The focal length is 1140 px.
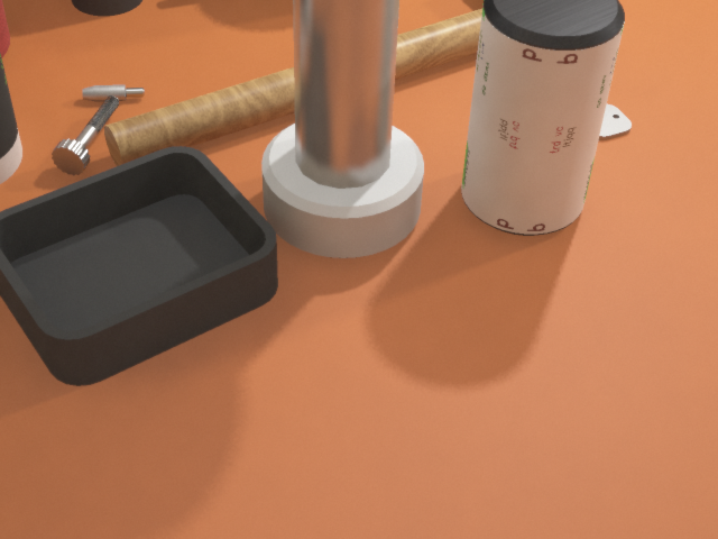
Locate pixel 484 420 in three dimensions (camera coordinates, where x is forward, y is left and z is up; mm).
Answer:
(510, -56, -67)

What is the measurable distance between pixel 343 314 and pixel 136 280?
0.341 ft

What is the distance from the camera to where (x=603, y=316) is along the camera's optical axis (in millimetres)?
558

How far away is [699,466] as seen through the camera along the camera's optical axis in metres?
0.496

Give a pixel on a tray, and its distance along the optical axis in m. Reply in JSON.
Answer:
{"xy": [132, 261], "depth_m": 0.571}

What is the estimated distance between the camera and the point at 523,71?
524 mm

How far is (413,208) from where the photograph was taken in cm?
58.0

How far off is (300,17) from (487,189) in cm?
13.6

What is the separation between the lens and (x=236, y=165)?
0.631 metres

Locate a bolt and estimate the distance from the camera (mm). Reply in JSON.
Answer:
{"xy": [76, 151], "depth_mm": 610}

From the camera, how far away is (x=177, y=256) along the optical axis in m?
0.575

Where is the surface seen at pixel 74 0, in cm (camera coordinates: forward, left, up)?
(73.5, 18.3, 17.3)

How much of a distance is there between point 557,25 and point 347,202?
13.0 centimetres

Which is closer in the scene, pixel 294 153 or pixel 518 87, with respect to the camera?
pixel 518 87

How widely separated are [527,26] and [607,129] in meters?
0.160

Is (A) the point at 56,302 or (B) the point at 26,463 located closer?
(B) the point at 26,463

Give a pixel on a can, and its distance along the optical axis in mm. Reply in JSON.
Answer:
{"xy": [537, 110], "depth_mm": 536}

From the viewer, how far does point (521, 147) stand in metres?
0.553

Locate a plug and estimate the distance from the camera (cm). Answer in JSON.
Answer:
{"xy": [111, 90], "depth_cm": 66.3}

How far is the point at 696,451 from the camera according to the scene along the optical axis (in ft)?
1.644
